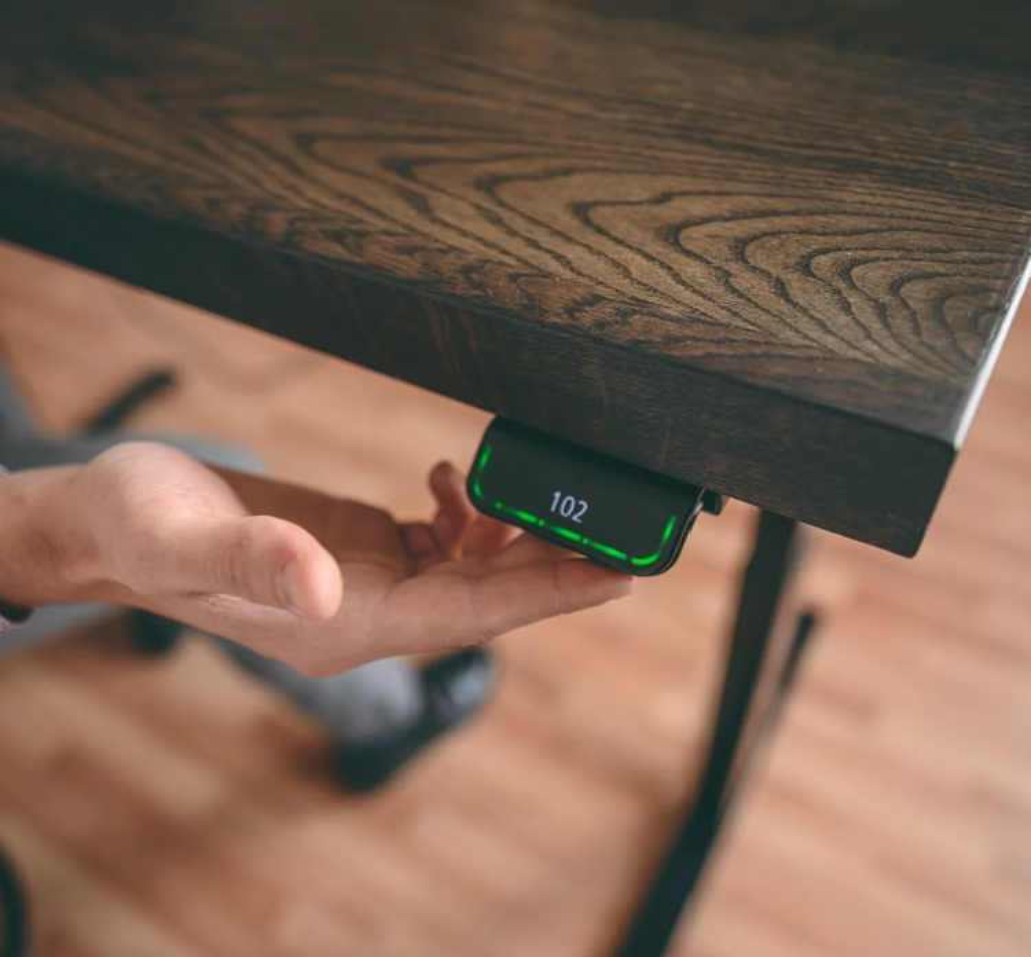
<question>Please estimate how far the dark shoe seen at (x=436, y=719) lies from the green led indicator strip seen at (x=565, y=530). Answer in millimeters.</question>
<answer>~544 mm</answer>
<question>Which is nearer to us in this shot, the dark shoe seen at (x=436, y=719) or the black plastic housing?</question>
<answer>the black plastic housing</answer>
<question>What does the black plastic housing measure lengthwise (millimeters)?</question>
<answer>~80 mm</answer>
